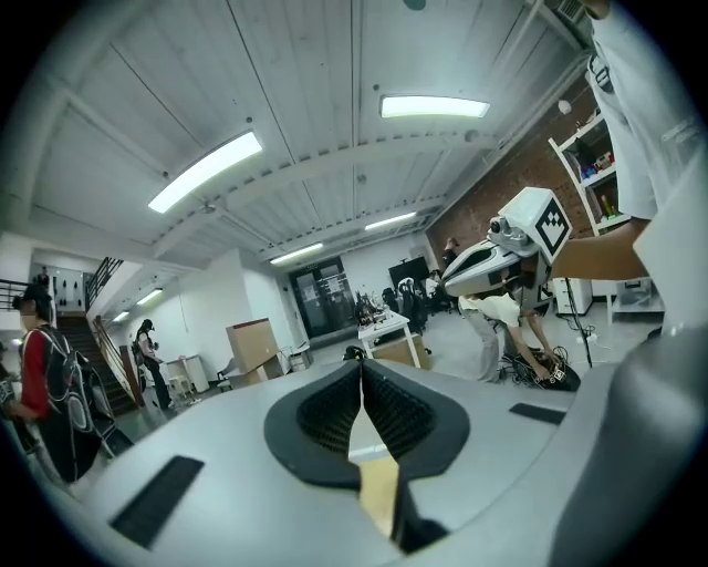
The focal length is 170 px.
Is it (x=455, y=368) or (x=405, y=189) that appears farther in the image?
(x=405, y=189)

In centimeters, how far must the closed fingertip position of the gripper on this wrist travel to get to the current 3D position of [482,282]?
19.1

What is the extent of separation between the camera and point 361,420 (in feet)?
4.714

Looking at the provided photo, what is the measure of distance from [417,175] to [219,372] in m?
5.327

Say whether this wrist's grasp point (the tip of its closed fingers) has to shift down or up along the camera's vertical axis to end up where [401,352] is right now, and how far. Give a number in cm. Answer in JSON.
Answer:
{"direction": "down", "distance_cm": 83.9}

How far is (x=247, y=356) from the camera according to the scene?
73.63 inches

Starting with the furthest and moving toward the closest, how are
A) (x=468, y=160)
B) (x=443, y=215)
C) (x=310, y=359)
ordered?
(x=443, y=215)
(x=310, y=359)
(x=468, y=160)

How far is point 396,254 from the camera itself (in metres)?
4.810

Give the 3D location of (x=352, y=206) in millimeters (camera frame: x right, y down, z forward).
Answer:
(-91, -1545, 3281)

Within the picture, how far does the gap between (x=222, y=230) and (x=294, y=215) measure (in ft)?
4.258

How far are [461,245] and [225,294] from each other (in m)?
5.718

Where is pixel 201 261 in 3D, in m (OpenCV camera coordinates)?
(-3.286, -0.409, 2.788)

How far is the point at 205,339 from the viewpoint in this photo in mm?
2684

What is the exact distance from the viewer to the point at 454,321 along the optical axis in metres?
3.328

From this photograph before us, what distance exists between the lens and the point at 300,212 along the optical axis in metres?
2.819

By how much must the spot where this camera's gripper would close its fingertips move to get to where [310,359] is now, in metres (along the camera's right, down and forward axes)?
(-1.136, 1.850, 3.655)

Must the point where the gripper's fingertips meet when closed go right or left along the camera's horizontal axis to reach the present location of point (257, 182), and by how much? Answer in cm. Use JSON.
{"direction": "left", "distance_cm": 123.2}

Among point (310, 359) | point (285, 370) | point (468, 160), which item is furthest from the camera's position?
point (310, 359)

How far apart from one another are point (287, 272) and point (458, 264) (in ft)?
16.255

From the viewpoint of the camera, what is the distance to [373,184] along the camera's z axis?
272.8cm

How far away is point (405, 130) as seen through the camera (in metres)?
1.642

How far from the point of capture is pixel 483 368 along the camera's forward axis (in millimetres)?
1341

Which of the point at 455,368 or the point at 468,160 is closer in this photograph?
the point at 455,368

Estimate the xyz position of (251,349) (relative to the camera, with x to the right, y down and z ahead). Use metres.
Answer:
(-1.460, 0.950, 2.006)

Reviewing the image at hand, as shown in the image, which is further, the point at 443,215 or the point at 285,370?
the point at 443,215

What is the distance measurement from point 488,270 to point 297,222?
3.435m

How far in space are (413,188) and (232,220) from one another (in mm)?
3521
